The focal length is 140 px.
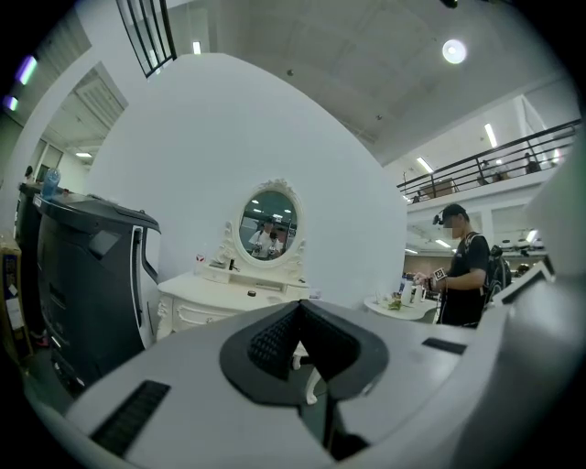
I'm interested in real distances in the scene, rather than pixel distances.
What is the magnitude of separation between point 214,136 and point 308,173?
2.552 ft

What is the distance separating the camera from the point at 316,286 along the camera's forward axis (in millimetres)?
1070

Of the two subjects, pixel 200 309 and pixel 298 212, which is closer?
pixel 200 309

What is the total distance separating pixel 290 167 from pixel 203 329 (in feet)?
3.663

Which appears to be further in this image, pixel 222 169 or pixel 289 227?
pixel 289 227

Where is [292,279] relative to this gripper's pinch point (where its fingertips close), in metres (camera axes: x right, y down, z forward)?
(-0.024, 0.300, 0.907)

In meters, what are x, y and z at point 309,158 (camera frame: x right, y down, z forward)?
(0.120, -0.621, 1.067)

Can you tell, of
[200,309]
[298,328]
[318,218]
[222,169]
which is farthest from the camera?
[318,218]

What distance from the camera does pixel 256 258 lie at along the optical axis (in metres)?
1.007

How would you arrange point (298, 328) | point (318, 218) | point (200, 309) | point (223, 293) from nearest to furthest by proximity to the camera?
1. point (298, 328)
2. point (200, 309)
3. point (223, 293)
4. point (318, 218)

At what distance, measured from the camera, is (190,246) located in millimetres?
791

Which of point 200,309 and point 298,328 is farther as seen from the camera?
point 200,309

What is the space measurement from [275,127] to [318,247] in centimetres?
104.6

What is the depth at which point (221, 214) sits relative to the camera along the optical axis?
864mm

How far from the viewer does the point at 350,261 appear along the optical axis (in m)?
1.184

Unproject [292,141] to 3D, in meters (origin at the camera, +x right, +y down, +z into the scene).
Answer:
(-0.017, -0.758, 1.018)

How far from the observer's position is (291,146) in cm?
101.7

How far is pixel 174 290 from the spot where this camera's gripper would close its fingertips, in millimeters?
715

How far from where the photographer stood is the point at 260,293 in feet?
2.627

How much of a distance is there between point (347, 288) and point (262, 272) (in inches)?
30.31

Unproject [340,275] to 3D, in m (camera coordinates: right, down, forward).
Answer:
(0.396, 0.366, 1.145)

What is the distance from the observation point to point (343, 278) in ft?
3.791

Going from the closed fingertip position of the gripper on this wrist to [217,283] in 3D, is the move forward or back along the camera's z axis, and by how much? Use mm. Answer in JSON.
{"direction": "forward", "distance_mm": 655}

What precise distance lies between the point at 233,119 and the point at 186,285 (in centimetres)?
120.2

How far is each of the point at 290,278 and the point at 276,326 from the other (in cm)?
99.4

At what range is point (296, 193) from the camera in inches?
40.57

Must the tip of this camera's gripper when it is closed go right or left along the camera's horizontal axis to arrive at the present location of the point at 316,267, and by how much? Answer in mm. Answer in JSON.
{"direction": "right", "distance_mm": 165}
